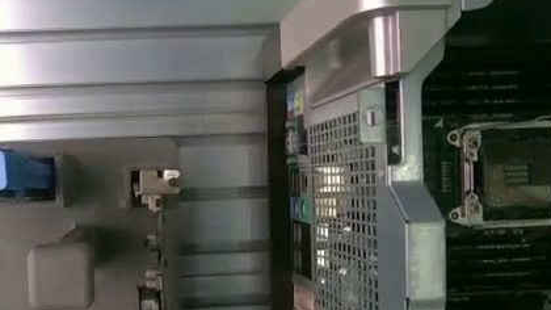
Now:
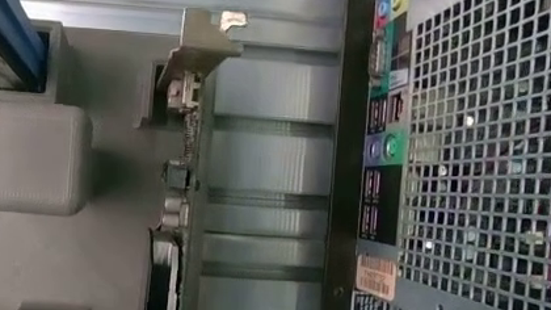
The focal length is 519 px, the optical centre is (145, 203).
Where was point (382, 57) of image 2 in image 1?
[293, 142]
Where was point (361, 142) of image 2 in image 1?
[287, 202]
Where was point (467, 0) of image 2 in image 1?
[330, 122]
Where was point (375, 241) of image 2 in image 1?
[302, 275]
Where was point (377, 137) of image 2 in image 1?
[296, 200]
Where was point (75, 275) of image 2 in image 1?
out of view
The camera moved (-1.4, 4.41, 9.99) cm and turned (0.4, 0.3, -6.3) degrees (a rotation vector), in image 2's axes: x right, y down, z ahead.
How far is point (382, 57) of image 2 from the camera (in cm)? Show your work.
In image 1: (293, 142)
Lens distortion: small
With the camera's turn undone = (293, 142) rotated by (-0.4, -0.3, 6.3) degrees = (296, 162)
Disparity in y = 162 - 57 = 105 px
Pixels from centre = 162 - 203 = -41 px
Depth = (focal length * move down - pixels from centre * move ahead) / disparity = (519 * 4.41 - (-41) * 9.99) / 105 = (2288.79 - (-409.59)) / 105 = 2698.38 / 105 = 25.7 cm
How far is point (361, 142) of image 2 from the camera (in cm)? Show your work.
In image 1: (287, 202)
Lens distortion: small
With the camera's turn undone = (287, 202) rotated by (-0.4, -0.3, 6.3) degrees = (283, 221)
Disparity in y = 221 - 142 = 79 px
Pixels from centre = 221 - 203 = 18 px
Depth = (focal length * move down - pixels from centre * move ahead) / disparity = (519 * 4.41 - 18 * 9.99) / 79 = (2288.79 - 179.82) / 79 = 2108.97 / 79 = 26.7 cm
